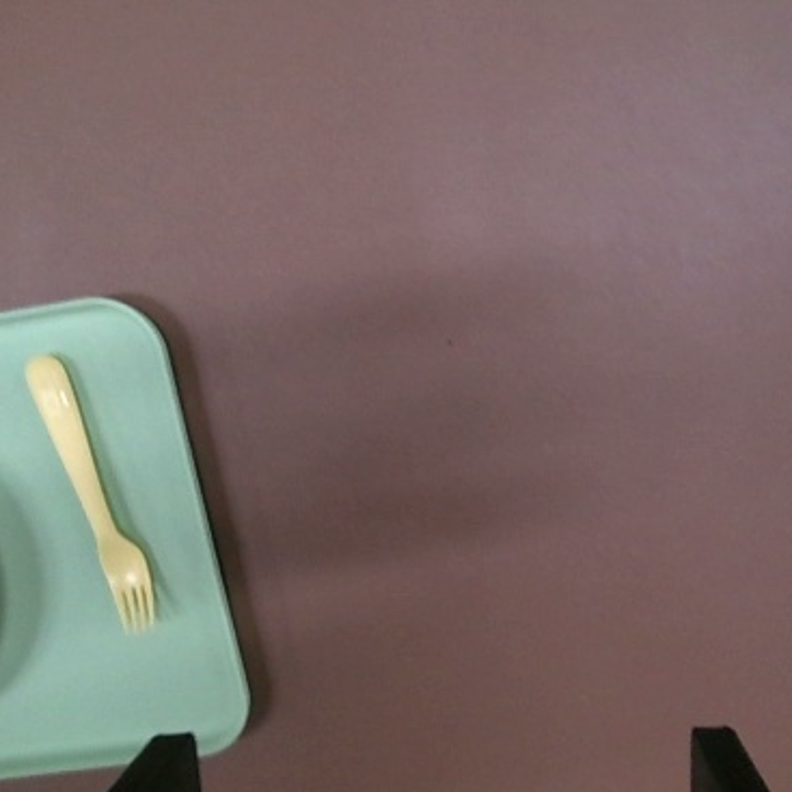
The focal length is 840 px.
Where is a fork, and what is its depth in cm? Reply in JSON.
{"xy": [119, 557], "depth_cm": 46.6}
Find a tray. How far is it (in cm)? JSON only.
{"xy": [67, 693], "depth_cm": 48.8}
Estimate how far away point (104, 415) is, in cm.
45.2
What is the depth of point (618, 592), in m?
0.461
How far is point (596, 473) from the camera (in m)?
0.448
